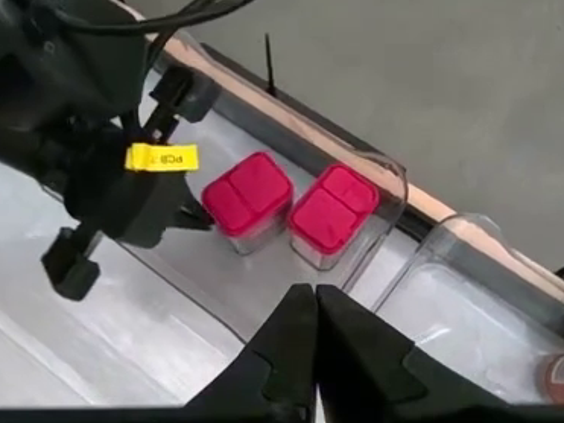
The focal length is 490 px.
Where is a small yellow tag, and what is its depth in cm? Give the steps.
Pixel: (158, 160)
Opposite edges: (127, 156), (198, 158)
Size in pixels = sqrt((198 - 127)^2 + (158 - 156)^2) = 71 px
Real size ≈ 4.0 cm
Distance = focal length * real size / size in pixels = 490 * 4.0 / 71 = 27.6 cm
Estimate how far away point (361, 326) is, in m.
0.082
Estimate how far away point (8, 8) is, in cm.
20.9
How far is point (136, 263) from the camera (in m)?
0.460
